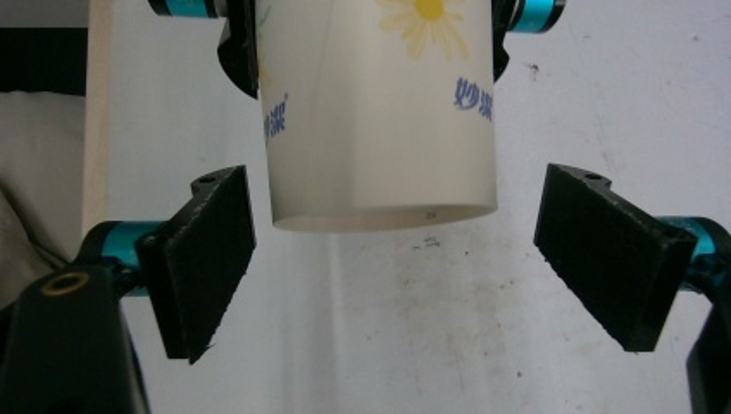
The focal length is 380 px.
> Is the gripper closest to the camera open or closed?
It is open, with its two black pads wide apart.
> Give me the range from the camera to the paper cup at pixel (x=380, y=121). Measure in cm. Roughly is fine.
7 centimetres
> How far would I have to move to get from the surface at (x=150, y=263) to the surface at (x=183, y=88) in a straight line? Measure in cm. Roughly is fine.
17 centimetres
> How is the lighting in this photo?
Rather dim, with soft shadows
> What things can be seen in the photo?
Paper cup, black gripper pads, black and teal parts, whitish surface, pale fabric
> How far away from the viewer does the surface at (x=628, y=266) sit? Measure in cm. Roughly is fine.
7 centimetres
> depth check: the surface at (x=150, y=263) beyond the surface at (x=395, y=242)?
no
